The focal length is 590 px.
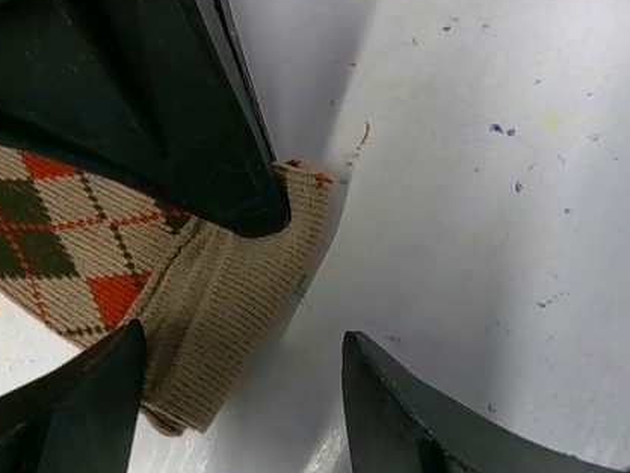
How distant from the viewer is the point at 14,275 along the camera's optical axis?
19.0 cm

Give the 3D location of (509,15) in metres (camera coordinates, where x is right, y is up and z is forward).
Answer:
(0.052, 0.059, 0.167)

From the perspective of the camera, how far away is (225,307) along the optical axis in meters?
0.160

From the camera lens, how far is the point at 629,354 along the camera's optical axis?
0.147 metres

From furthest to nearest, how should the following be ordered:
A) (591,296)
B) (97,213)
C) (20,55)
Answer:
(97,213) > (591,296) > (20,55)

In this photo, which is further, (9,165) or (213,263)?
(9,165)

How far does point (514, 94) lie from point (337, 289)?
0.230ft

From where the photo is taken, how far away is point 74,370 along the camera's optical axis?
0.345 ft

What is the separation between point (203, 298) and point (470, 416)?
8.9 centimetres

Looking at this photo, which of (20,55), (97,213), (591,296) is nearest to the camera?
(20,55)

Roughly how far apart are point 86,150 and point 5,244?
0.253 ft

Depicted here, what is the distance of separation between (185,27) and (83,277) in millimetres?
94

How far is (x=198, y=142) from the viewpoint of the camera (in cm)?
13.9

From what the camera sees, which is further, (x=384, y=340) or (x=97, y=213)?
(x=97, y=213)

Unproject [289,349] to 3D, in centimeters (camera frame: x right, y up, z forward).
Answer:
(-0.7, -3.2, 16.7)

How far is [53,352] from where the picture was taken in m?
0.185

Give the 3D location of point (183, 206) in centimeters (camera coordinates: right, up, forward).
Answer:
(-3.4, 0.8, 15.1)

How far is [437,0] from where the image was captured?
17.3 centimetres

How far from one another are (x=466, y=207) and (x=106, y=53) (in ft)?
0.320

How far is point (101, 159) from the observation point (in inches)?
5.49

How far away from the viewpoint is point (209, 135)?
0.453ft

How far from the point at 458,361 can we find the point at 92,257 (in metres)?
0.112
